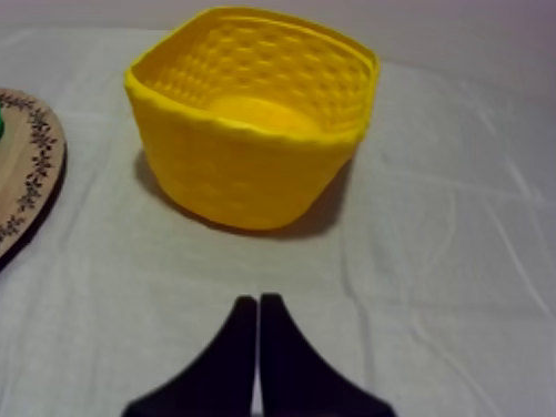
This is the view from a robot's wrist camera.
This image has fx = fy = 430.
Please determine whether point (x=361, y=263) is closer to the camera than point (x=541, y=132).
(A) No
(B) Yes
B
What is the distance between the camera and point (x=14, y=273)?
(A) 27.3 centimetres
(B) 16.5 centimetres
A
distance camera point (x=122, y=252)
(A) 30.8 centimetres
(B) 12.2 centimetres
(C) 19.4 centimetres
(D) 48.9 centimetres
A
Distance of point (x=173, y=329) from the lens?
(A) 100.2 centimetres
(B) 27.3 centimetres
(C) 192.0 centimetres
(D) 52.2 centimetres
B
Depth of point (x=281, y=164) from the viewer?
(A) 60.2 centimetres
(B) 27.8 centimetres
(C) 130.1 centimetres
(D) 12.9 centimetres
B
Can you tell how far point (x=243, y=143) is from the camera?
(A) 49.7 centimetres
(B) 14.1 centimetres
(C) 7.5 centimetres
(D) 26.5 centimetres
D
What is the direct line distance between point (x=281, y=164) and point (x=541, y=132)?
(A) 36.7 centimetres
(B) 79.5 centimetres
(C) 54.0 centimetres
C
